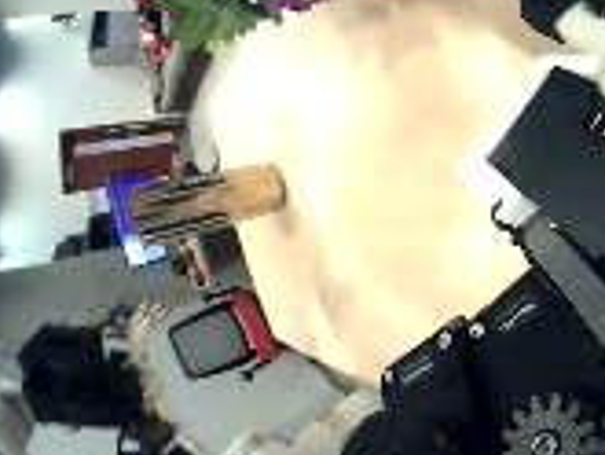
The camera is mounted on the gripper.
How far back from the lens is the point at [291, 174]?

51.9 cm

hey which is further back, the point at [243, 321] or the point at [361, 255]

the point at [243, 321]

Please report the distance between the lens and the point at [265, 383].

224.9 cm

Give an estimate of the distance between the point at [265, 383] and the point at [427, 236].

236.7 cm

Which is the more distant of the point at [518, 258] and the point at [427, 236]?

the point at [427, 236]

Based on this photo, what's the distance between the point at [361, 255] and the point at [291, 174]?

20.3 cm

